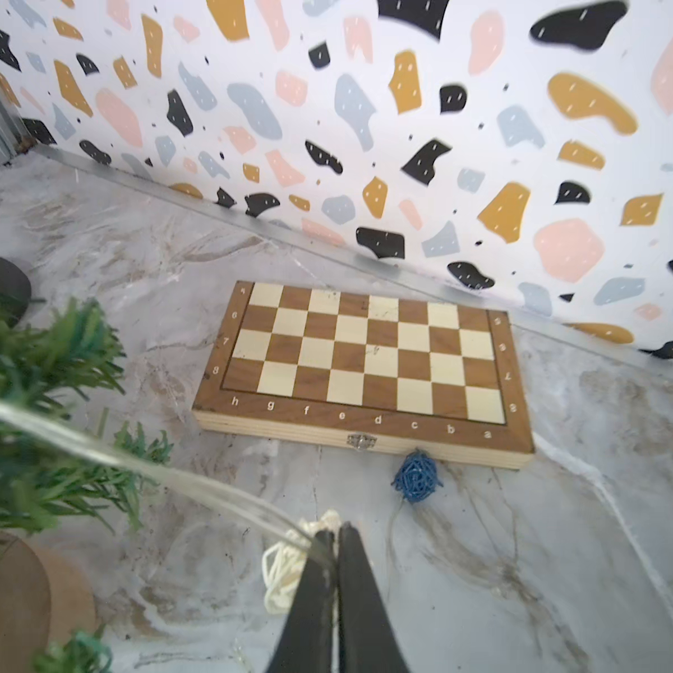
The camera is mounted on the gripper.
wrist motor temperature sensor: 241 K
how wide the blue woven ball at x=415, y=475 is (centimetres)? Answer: about 3.3 cm
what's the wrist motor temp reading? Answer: The wrist motor temperature reads 241 K.
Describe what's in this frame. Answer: A wrist camera view of a marble-look surface with a folded wooden chessboard, a small blue woven ball, a cream stringy item by the gripper tips and green foliage on the left, in front of a wall with a colourful terrazzo pattern.
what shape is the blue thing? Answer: It's roughly a round ball.
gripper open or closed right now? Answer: Closed, or very nearly
